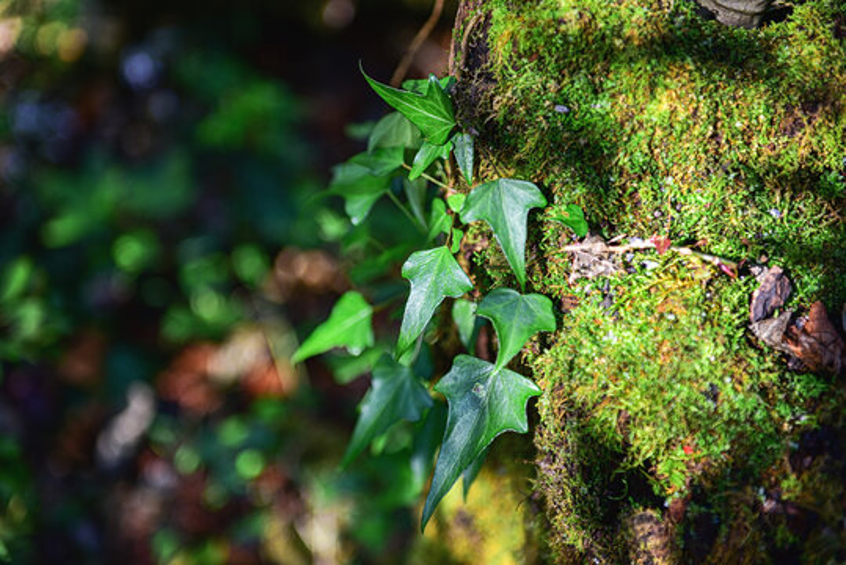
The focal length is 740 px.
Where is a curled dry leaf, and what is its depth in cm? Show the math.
Pixel: (769, 294)
Endpoints: (754, 322), (782, 270)
Size in pixels = √((782 - 754)² + (322 - 270)²) = 59 px
Actual size ≈ 2.0 cm
Depth = focal length × actual size / size in pixels = 740 × 2.0 / 59 = 25.1 cm
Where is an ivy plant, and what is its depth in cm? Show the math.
Pixel: (435, 281)
Endpoints: (423, 80), (426, 523)
Size in pixels = √((426 - 423)² + (523 - 80)²) = 443 px
Actual size ≈ 16.3 cm
Depth = focal length × actual size / size in pixels = 740 × 16.3 / 443 = 27.2 cm
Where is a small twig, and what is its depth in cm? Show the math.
Pixel: (649, 247)
Endpoints: (565, 245), (736, 264)
Size in pixels = √((736 - 565)² + (264 - 245)²) = 172 px
Actual size ≈ 6.1 cm
Depth = focal length × actual size / size in pixels = 740 × 6.1 / 172 = 26.2 cm
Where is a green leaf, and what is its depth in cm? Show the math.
Pixel: (476, 418)
Endpoints: (423, 528), (501, 369)
Size in pixels = √((501 - 423)² + (528 - 369)²) = 177 px
Actual size ≈ 6.0 cm
Depth = focal length × actual size / size in pixels = 740 × 6.0 / 177 = 25.1 cm
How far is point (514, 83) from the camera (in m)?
0.278
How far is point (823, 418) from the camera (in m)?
0.244
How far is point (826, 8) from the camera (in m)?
0.271
